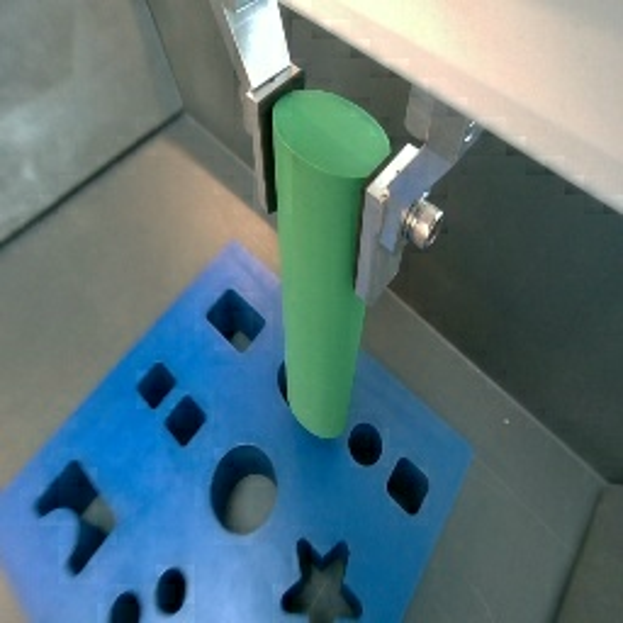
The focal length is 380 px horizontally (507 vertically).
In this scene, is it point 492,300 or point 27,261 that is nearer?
point 492,300

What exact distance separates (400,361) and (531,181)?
14.7cm

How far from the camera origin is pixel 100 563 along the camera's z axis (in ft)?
0.733

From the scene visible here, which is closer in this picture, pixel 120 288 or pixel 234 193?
pixel 120 288

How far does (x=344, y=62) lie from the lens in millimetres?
295

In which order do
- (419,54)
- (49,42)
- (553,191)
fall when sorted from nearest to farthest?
(419,54) → (553,191) → (49,42)

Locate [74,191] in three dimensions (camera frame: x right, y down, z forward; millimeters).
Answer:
(-265, -104, 433)

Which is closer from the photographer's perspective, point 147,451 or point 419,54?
point 419,54

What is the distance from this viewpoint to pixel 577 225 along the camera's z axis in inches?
9.21

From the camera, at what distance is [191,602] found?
214mm

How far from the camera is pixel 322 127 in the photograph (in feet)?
0.378

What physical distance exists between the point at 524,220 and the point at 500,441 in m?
0.133

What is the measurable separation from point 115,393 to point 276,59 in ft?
0.732

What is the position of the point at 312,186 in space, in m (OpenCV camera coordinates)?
(0.002, -0.028, 0.112)

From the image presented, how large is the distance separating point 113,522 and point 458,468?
24.5 cm

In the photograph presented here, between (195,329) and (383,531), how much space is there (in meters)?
0.171

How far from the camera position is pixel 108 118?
449 mm

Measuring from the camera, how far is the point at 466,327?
325 millimetres

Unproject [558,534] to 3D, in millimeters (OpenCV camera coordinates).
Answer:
(184, 121, 273)

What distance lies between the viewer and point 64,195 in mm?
427

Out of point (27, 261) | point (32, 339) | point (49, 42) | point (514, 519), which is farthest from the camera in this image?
point (49, 42)

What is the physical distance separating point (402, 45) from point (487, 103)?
20mm

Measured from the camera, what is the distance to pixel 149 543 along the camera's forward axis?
228mm
